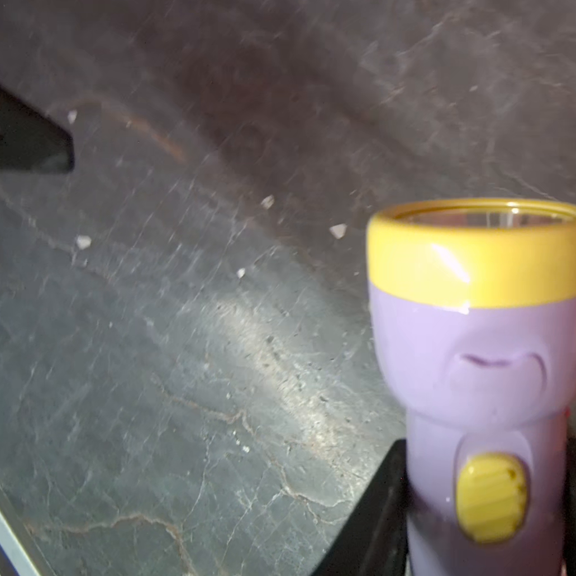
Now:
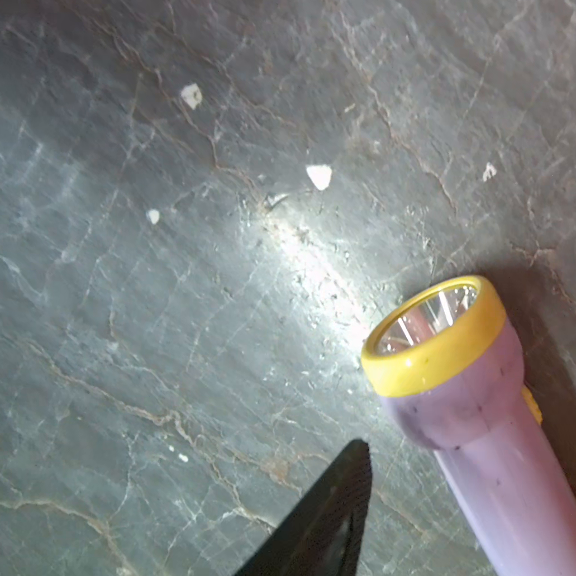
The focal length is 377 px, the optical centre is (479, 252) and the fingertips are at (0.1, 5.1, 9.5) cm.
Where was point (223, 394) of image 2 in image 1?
[276, 388]
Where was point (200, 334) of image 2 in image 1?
[264, 346]
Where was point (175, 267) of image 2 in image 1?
[252, 302]
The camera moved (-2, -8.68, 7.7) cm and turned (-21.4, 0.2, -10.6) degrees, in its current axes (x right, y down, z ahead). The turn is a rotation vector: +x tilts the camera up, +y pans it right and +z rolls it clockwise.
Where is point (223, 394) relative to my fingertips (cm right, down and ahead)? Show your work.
Same point in image 1: (276, 388)
Lens distortion: small
With the camera's turn undone = (276, 388) rotated by (21.4, -0.2, 10.6) degrees = (275, 205)
Shift in y = 205 - 394 = -189 px
Pixels from centre = 205 - 252 = -47 px
Depth = (focal length * move down - pixels from centre * move ahead) / shift = (377 * (-8.68) - (-47) * 7.7) / (-189) = (-3272.36 - (-361.9)) / (-189) = -2910.46 / (-189) = 15.4 cm
Right of the camera: about -10.5 cm
Down from the camera: about 5.4 cm
From the fingertips = (right, down, depth) - fingertips = (-10.5, 5.4, 15.4) - (0.1, 5.1, 9.5) = (-10.6, 0.3, 5.9) cm
Is that point where the fingertips would close? no
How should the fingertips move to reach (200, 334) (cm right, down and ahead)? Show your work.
Same point in image 1: (264, 346)
Lens distortion: small
With the camera's turn undone = (264, 346) rotated by (21.4, -0.2, 10.6) degrees = (262, 163)
Shift in y = 163 - 334 = -171 px
Pixels from centre = 163 - 252 = -89 px
Depth = (focal length * move down - pixels from centre * move ahead) / shift = (377 * (-8.68) - (-89) * 7.7) / (-171) = (-3272.36 - (-685.3)) / (-171) = -2587.06 / (-171) = 15.1 cm
Right of the camera: about -11.2 cm
Down from the camera: about 3.1 cm
From the fingertips = (right, down, depth) - fingertips = (-11.2, 3.1, 15.1) - (0.1, 5.1, 9.5) = (-11.3, -2.0, 5.6) cm
Is that point where the fingertips would close? no
